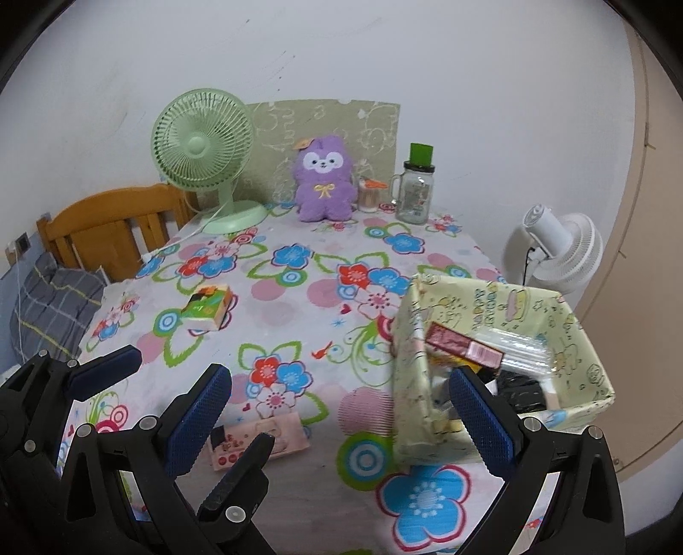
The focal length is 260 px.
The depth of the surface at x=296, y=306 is 35.2cm.
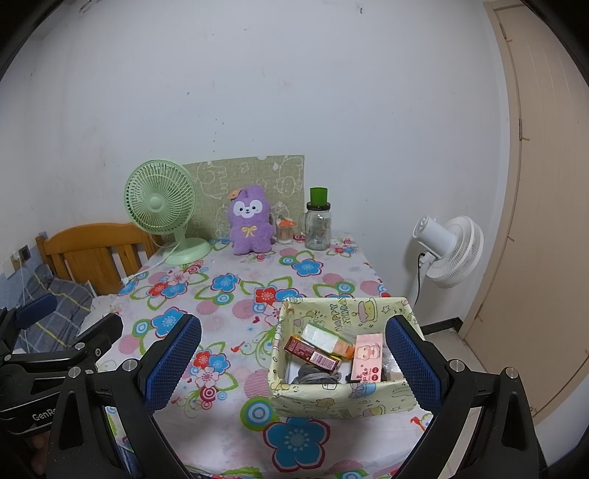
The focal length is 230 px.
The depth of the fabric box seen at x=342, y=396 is 19.5cm.
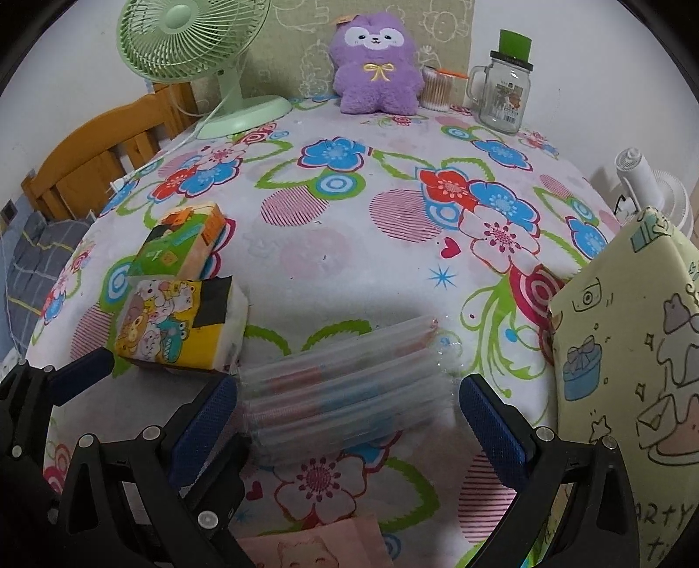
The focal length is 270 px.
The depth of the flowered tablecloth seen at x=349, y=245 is 17.1cm.
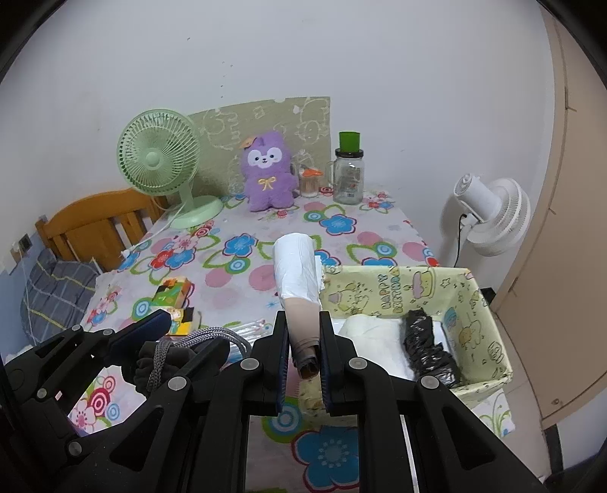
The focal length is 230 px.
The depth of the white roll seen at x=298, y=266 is 13.6cm.
